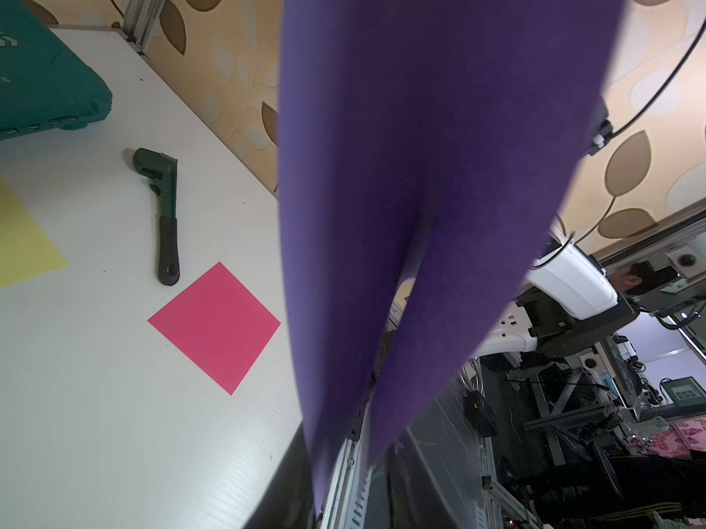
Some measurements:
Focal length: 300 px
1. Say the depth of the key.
This image doesn't seem to have a key in it.
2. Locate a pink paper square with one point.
(215, 327)
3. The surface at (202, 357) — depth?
The depth of the surface at (202, 357) is 16.1in.
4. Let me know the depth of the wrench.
The scene depth at the wrench is 17.9in.
